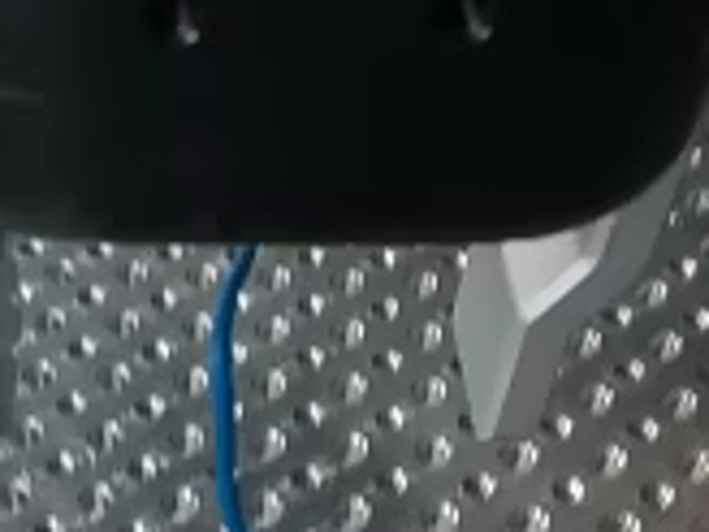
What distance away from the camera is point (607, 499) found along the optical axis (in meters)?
0.319

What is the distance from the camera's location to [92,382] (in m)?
0.334

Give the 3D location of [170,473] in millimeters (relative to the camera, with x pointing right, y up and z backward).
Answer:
(-44, -50, -314)

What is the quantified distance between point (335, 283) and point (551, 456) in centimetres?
7.9

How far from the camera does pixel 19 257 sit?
1.211 ft

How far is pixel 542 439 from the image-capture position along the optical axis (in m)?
0.330

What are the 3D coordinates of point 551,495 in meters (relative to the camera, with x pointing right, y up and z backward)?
(0.045, -0.054, -0.318)

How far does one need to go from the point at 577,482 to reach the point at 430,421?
1.46 inches

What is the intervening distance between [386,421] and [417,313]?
38 mm

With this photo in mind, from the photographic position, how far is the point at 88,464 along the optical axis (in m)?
0.314

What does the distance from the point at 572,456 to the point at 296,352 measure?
0.074m

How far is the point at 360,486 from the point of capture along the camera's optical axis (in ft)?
1.037

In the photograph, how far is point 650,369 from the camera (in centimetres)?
35.2

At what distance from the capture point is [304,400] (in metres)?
0.335

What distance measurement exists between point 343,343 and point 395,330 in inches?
0.58

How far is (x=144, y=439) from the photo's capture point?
1.054ft

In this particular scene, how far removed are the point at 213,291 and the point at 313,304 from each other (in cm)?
2.8

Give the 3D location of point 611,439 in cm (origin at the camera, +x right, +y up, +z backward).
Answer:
(6.2, -4.2, -33.4)
